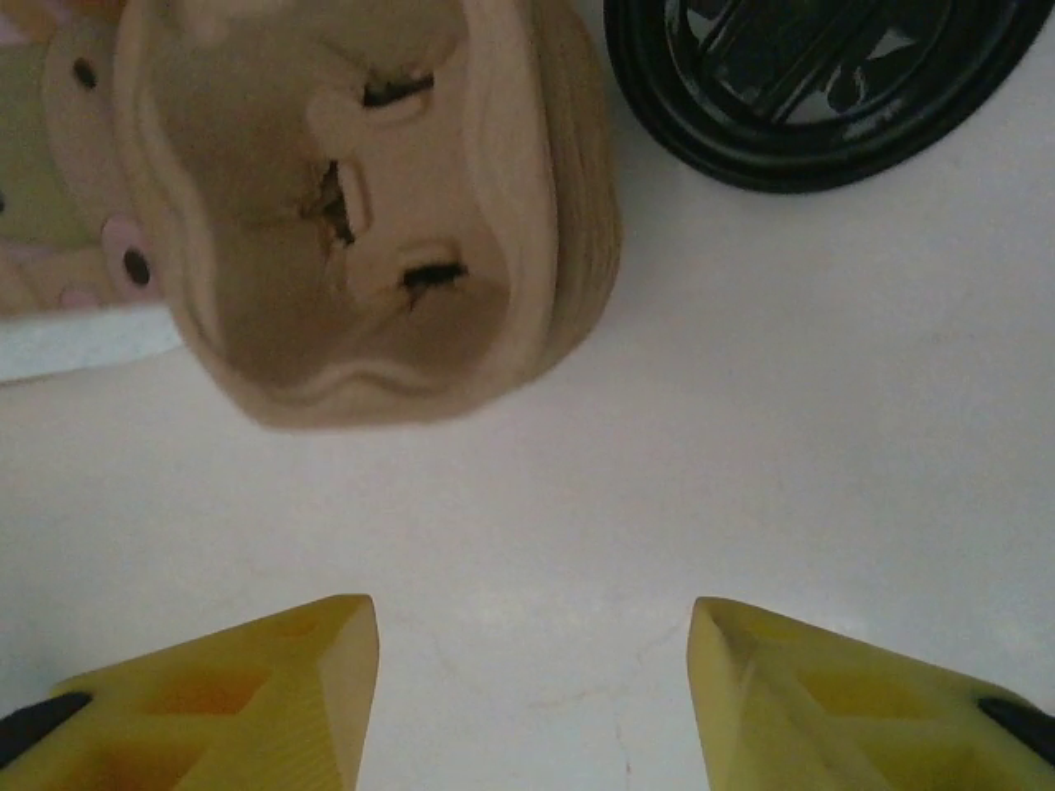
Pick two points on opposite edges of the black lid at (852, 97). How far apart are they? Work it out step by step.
Physical span ≈ 8.1 cm
Edges: (623, 97), (989, 97)
Span in pixels = 989 − 623 = 366 px
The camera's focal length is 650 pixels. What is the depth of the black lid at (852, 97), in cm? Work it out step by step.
Distance = focal length × physical span / span in pixels = 650 × 8.1 / 366 = 14.4 cm
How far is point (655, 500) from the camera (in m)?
0.220
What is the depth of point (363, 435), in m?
0.256
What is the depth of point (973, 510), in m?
0.186
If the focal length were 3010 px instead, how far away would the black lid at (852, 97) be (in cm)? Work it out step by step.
Distance = focal length × physical span / span in pixels = 3010 × 8.1 / 366 = 66.6 cm
